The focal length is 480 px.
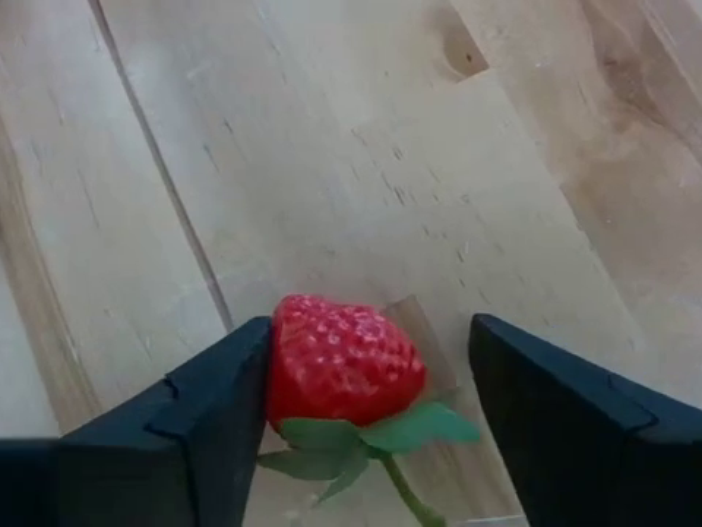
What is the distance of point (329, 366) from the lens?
0.08 m

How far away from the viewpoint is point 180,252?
0.11m

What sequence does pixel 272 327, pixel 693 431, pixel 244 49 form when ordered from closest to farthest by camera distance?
pixel 693 431 → pixel 272 327 → pixel 244 49

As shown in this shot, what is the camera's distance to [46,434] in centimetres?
10.6

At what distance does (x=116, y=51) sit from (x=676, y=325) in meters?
0.15

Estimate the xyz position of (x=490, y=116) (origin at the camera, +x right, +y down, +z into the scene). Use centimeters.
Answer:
(3.5, -3.7, 11.9)

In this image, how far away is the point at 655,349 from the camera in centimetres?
11.0

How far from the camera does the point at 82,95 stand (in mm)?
118

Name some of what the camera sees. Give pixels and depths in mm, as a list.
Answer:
- red strawberry [340, 359]: 84 mm

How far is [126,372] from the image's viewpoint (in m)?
0.11

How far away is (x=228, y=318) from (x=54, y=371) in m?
0.04

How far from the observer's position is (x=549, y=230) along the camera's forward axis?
4.51 inches

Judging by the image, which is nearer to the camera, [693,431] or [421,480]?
[693,431]

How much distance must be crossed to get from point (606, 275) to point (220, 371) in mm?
90

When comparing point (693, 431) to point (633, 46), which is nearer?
point (693, 431)

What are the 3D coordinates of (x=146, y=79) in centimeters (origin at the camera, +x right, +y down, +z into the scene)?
(-5.2, -4.7, 11.9)

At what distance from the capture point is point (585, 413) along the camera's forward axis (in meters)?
0.07

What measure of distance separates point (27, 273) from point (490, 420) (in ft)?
0.36
